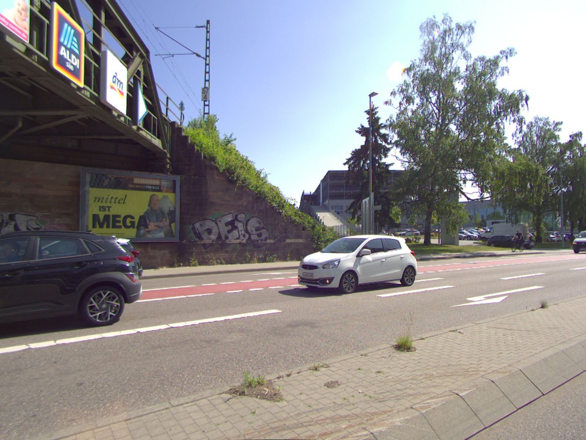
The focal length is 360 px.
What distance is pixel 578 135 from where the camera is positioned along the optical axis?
43.3 meters

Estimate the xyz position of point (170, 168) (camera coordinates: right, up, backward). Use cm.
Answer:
(-578, 231, -1671)

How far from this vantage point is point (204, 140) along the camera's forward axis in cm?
1808

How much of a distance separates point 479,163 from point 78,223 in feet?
93.9

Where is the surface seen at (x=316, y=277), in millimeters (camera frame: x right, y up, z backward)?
(598, -1428, -9334)

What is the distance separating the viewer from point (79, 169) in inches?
537

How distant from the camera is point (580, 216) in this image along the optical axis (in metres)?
48.8

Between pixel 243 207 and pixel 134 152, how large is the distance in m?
5.62

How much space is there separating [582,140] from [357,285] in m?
49.2

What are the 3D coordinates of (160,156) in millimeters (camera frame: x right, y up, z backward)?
(-6140, 2793, -16412)

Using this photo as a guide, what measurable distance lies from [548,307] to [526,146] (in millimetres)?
53776

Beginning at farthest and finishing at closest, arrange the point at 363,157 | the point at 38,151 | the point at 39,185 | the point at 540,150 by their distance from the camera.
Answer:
the point at 540,150 → the point at 363,157 → the point at 38,151 → the point at 39,185

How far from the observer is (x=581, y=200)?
44273 mm

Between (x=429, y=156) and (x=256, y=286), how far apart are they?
27.7 meters

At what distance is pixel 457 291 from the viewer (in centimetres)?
888

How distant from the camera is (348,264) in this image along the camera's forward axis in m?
9.40

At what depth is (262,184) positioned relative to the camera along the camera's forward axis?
64.8 ft

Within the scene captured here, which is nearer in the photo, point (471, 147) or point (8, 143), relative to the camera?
point (8, 143)

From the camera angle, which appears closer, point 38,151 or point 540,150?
point 38,151

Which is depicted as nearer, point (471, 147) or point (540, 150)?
point (471, 147)

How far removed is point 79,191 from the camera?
13.6 m

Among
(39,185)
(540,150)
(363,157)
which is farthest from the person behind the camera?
(540,150)

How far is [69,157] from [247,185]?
26.4 feet
